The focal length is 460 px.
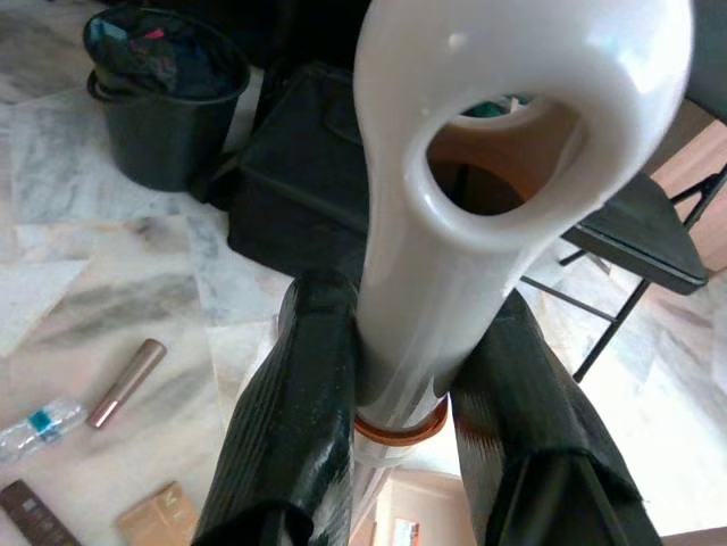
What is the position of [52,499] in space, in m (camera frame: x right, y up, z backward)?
(-0.416, -0.304, -0.615)

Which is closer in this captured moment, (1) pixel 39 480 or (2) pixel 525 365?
(2) pixel 525 365

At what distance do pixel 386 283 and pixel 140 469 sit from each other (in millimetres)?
758

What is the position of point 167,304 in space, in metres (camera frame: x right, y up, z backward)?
(-0.359, -0.060, -0.838)

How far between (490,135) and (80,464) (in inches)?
30.66

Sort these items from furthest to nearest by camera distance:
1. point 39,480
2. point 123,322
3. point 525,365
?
point 123,322
point 39,480
point 525,365

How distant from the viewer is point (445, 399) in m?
0.091

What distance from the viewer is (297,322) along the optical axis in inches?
2.96

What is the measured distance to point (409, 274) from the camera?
61 mm

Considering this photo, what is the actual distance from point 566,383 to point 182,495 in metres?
0.737

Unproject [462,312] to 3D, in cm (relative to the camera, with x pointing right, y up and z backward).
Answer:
(1.4, -0.6, -6.4)

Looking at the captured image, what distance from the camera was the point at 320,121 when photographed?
0.931 m

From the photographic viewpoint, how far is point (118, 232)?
0.875 m

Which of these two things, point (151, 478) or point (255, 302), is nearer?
point (151, 478)

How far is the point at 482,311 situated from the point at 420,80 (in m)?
0.032

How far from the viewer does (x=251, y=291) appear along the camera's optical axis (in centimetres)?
91.4

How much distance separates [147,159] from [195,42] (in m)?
0.239

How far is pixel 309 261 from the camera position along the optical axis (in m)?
0.918

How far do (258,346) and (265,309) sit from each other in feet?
0.256

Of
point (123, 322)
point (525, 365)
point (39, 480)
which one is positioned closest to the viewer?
point (525, 365)

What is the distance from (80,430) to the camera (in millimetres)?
675

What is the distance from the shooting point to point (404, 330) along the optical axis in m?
0.069
